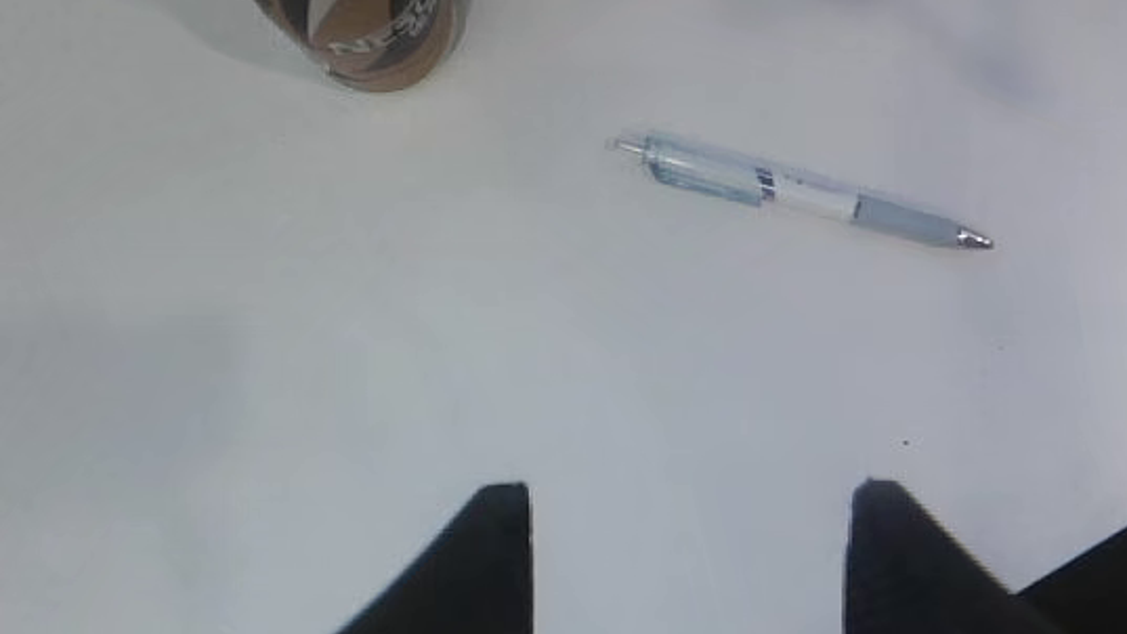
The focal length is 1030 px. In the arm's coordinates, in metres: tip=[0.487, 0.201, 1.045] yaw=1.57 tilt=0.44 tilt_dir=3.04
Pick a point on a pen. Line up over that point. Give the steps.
Pen: pixel (678, 162)
Going straight down, the gripper lands at: (644, 422)
Error right in the picture ≈ 0.011 m
Error up in the picture ≈ 0.099 m
Picture right, in the arm's axes = (cos(yaw), sin(yaw)) = (cos(1.57), sin(1.57)) = (0.001, 1.000)
Picture up, in the arm's axes = (-sin(yaw), cos(yaw)) = (-1.000, 0.001)
Move = error right × picture right + error up × picture up = 0.011 × (0.001, 1.000) + 0.099 × (-1.000, 0.001) = (-0.099, 0.011) m
Goal = tip + move = (0.487, 0.201) + (-0.099, 0.011) = (0.388, 0.212) m
Length of the move = √((-0.099)² + 0.011²) = 0.100 m
Lined up before moving (within 0.02 m)? 0.100 ≥ 0.02, so no
